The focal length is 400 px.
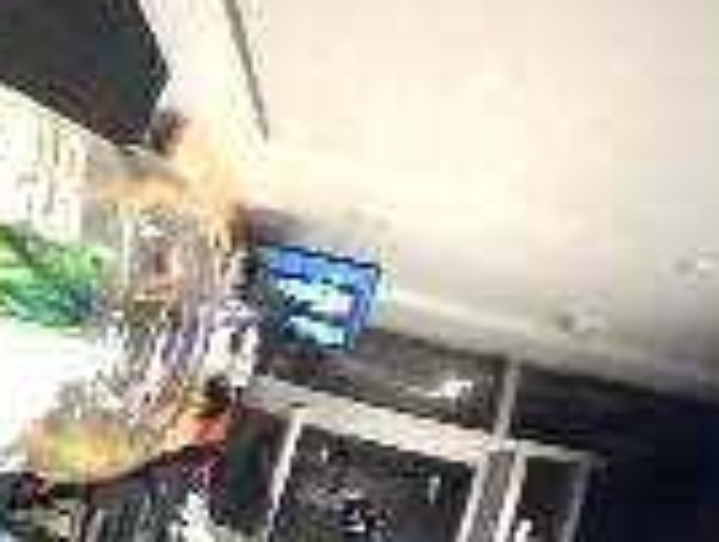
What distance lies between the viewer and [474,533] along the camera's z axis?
2.004 m

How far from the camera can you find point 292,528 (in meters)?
2.086

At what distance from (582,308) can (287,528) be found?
6.230 ft

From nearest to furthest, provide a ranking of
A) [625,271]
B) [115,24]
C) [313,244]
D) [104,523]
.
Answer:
[115,24]
[104,523]
[625,271]
[313,244]

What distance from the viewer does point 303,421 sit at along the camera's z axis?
202.7 cm

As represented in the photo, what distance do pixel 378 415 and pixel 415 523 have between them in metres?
0.759

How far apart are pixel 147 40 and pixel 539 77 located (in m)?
0.607

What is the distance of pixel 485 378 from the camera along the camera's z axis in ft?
7.783

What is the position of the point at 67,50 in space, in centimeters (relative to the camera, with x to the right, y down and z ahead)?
(-34.6, -28.2, 38.5)

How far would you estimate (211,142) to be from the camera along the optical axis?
2.940 ft

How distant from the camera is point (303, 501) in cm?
209.6

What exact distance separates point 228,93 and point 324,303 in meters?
0.856

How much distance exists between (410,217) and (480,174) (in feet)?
0.891

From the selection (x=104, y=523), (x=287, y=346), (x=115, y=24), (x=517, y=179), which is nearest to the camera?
(x=115, y=24)

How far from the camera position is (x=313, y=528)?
6.866 ft

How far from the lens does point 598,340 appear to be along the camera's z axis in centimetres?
163.1

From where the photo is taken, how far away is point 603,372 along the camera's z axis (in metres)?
2.072

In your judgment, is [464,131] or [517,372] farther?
[517,372]

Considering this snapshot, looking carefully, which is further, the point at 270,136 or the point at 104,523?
the point at 270,136

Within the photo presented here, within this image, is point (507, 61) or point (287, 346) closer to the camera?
point (507, 61)

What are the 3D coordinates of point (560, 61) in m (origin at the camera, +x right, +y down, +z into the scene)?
(0.295, -0.289, 0.528)

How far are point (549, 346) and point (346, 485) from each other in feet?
4.192

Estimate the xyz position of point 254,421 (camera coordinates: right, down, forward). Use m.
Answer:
(-0.555, 0.843, 2.150)
